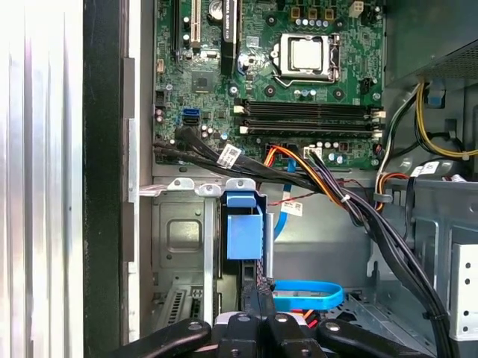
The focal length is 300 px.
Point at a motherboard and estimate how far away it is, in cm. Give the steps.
Pixel: (256, 74)
Opposite edges: (154, 84), (382, 84)
Apparent size = 382 - 154 = 228 px
Real size: about 24.5 cm
Distance from the camera = focal length * real size / apparent size = 300 * 24.5 / 228 = 32.2 cm
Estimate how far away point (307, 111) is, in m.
0.31
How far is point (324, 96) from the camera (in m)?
0.32
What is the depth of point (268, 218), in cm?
18.5
